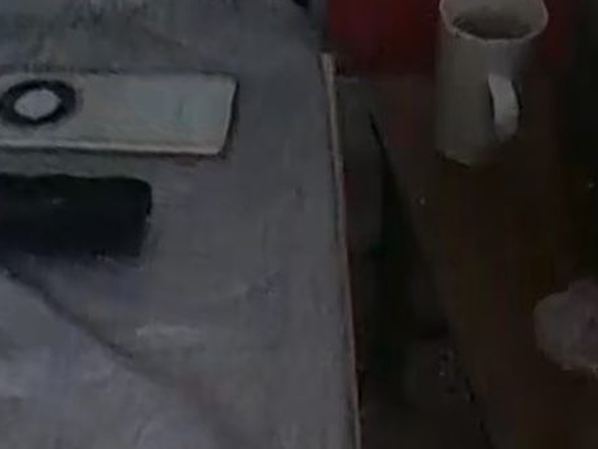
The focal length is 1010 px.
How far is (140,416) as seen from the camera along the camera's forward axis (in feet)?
1.629

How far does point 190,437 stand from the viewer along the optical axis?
48.8 cm

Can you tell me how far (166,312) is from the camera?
21.15 inches

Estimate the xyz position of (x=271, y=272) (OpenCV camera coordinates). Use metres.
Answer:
(-0.015, 0.026, 0.550)

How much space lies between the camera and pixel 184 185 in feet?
1.933

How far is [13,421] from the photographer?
0.489 metres

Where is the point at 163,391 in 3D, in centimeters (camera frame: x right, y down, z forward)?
(-6.8, 8.4, 50.7)

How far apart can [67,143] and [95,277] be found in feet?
0.385

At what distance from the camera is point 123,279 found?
1.780 feet

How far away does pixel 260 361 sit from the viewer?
20.33 inches

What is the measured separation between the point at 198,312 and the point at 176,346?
2.5 cm

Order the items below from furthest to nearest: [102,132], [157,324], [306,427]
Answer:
[102,132] > [157,324] > [306,427]

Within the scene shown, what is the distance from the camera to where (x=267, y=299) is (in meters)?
0.543

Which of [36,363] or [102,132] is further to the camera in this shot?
[102,132]

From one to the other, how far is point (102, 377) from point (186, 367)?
0.139 feet

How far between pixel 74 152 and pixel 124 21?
165 mm

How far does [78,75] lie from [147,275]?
0.587 feet

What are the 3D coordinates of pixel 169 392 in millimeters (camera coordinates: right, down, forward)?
(-65, 85, 508)

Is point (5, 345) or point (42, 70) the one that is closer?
point (5, 345)

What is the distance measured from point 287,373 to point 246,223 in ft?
0.336

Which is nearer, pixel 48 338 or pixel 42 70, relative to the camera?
pixel 48 338

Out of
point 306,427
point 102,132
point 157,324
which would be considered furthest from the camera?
point 102,132

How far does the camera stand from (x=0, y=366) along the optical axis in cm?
50.6
